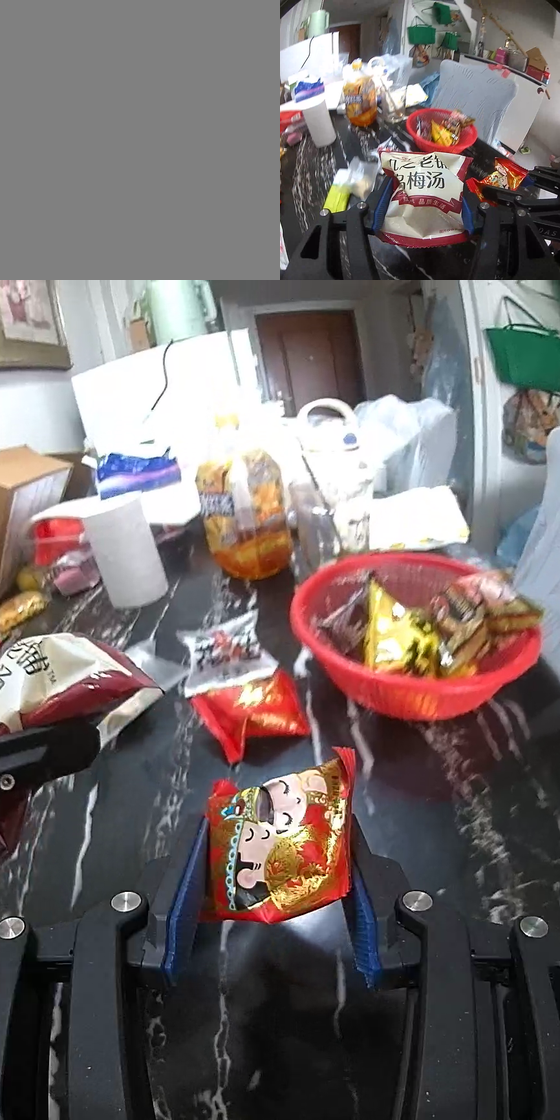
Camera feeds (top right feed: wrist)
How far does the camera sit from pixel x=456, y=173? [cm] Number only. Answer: 11
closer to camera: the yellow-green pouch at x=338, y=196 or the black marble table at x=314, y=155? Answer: yellow-green pouch
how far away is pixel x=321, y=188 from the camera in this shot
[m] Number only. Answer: 0.21
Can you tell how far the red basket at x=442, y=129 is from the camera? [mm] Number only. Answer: 309
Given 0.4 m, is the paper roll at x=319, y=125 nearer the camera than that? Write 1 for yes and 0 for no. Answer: 1
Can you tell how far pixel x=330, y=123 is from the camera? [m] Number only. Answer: 0.32
